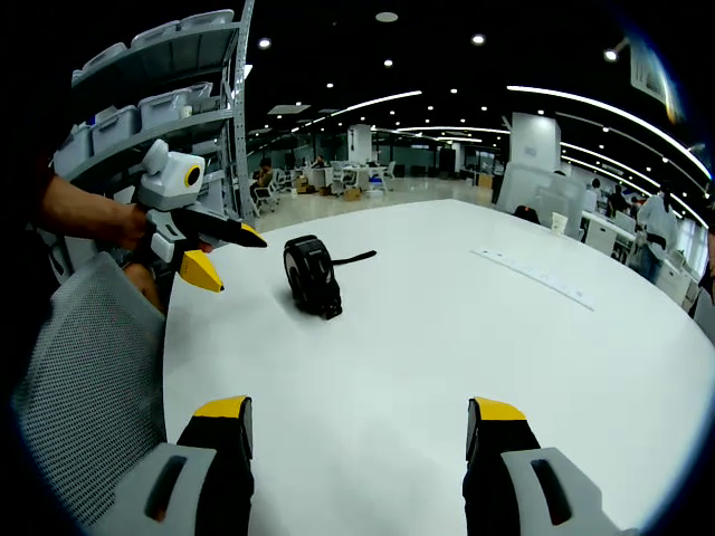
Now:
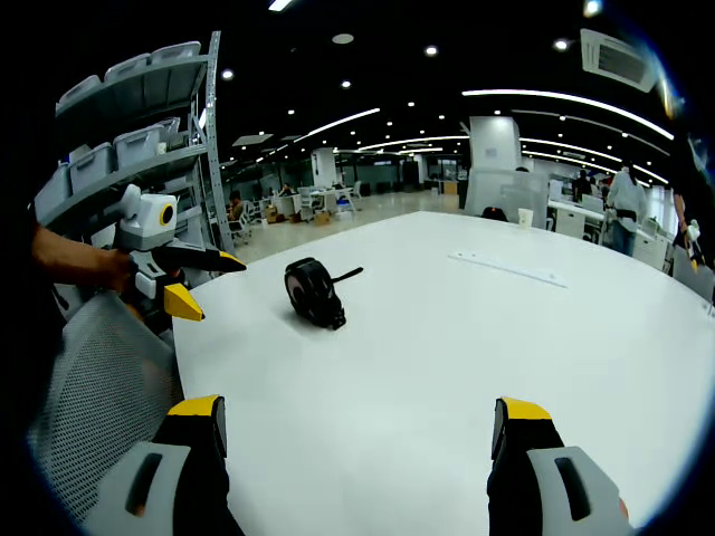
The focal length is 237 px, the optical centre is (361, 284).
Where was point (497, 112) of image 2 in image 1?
[541, 112]
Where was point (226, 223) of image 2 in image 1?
[248, 190]
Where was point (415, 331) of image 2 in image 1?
[415, 334]
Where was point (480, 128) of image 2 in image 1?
[522, 126]
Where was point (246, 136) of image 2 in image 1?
[282, 105]
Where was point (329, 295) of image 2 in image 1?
[327, 279]
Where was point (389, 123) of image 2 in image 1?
[430, 107]
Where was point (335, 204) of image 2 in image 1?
[367, 182]
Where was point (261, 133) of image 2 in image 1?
[298, 104]
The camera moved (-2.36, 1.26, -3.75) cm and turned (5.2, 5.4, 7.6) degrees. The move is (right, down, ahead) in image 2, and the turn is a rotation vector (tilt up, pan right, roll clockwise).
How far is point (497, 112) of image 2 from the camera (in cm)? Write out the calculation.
Match in image 1: (541, 112)
Lens distortion: too large to triangulate
Estimated depth ≈ 334.9 cm
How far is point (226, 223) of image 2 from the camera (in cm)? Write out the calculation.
Match in image 1: (248, 190)
Lens distortion: too large to triangulate
Estimated depth ≈ 92.3 cm
